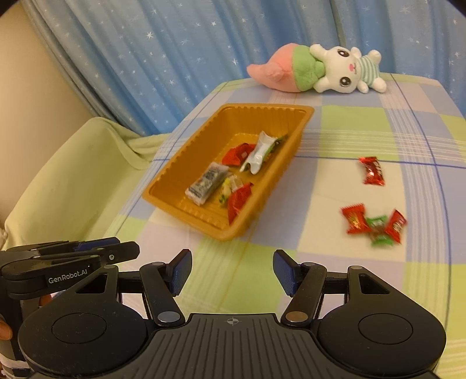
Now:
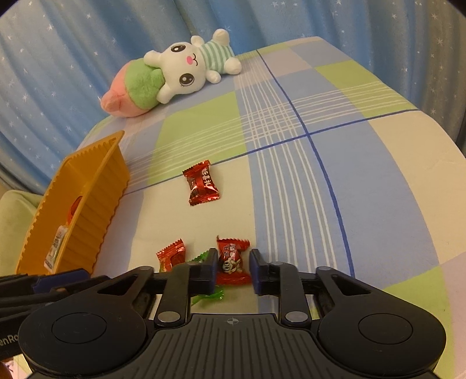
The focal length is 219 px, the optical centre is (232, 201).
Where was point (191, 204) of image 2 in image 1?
[364, 183]
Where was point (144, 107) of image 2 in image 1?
[301, 88]
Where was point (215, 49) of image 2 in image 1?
[369, 65]
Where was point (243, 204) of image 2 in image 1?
[399, 195]
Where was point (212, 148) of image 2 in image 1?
[375, 149]
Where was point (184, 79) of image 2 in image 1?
[344, 80]
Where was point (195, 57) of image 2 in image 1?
[355, 66]
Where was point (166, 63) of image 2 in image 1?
[331, 62]
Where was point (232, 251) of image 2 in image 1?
[402, 219]
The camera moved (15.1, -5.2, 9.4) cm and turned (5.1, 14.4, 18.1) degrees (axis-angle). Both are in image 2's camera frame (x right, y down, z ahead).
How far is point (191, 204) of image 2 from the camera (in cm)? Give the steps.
Match in image 1: (364, 183)
Lens distortion: too large to triangulate
Depth ~ 22.9 cm
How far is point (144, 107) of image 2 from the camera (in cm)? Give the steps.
Match in image 1: (301, 88)
Lens distortion: too large to triangulate
Depth ~ 41.8 cm
